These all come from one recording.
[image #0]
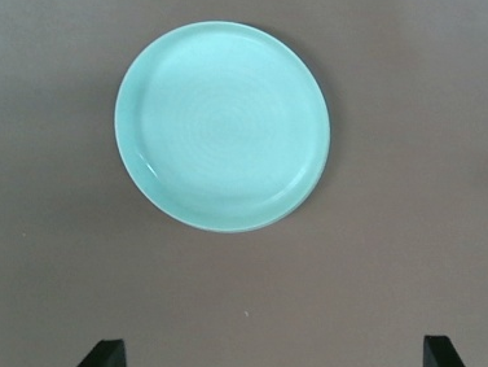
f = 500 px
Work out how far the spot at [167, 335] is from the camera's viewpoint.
20.9 in
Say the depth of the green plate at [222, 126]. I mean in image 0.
17.7 in
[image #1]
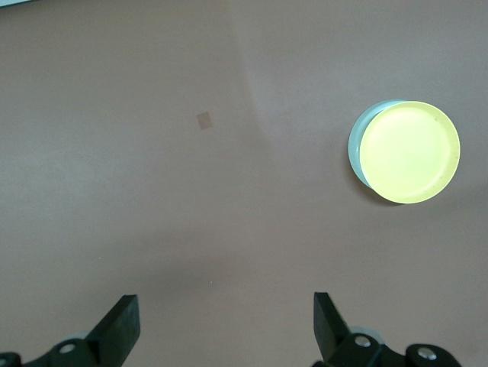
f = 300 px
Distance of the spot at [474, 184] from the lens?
22.6 in
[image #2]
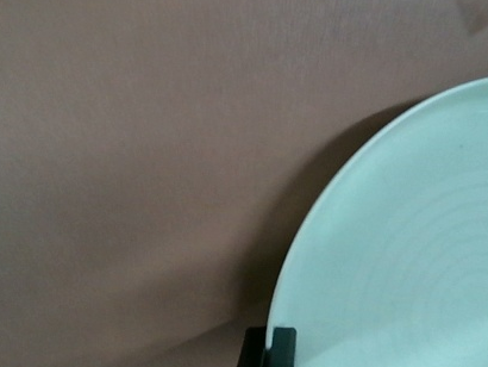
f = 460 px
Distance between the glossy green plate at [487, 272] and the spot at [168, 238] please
4.8 in
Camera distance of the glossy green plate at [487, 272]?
6.7 in
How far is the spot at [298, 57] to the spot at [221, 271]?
3.0 in
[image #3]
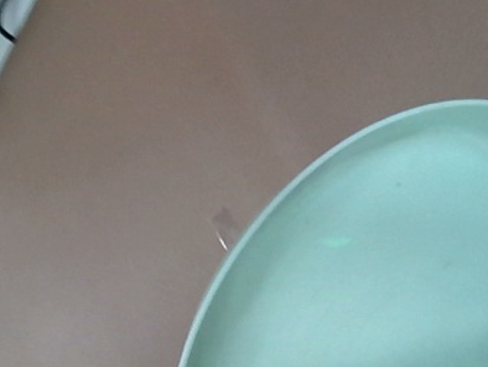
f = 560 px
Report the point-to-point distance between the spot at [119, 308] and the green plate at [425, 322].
16.6 in
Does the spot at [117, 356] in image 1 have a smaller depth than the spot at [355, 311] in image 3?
Yes
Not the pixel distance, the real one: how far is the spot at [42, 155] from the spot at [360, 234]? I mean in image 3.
19.2 in
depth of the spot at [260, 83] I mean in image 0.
16.9 in
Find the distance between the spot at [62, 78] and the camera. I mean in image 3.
20.5 in
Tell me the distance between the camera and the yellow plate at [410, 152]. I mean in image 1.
21.5 in
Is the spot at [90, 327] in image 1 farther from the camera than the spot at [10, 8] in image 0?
Yes
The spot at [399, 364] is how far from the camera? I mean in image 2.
6.7 in
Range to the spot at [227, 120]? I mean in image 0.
17.6 in
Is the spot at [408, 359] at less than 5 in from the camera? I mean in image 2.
No
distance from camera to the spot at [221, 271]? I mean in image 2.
6.4 in
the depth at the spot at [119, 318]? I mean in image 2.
6.3 in
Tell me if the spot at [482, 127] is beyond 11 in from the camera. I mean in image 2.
No
